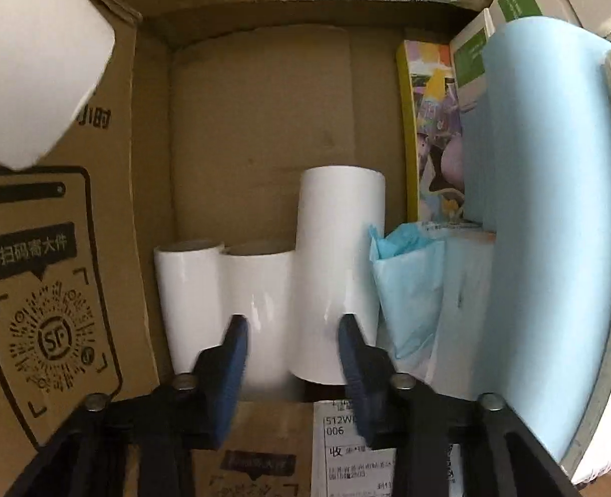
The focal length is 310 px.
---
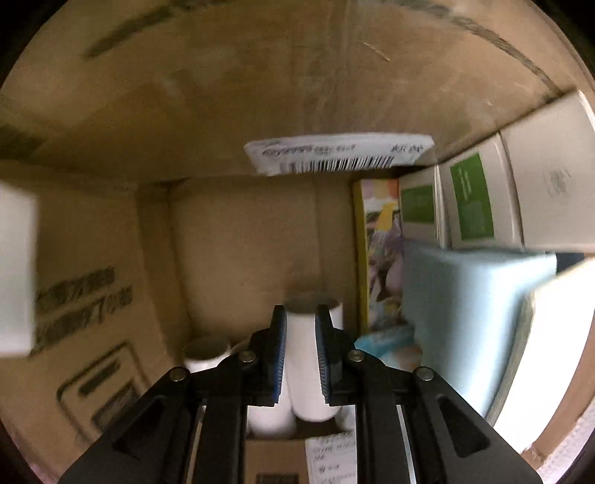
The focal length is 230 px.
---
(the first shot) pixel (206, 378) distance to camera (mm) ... 88
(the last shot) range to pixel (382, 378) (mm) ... 61
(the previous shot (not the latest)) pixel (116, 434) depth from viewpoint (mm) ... 67
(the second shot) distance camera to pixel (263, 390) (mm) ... 65
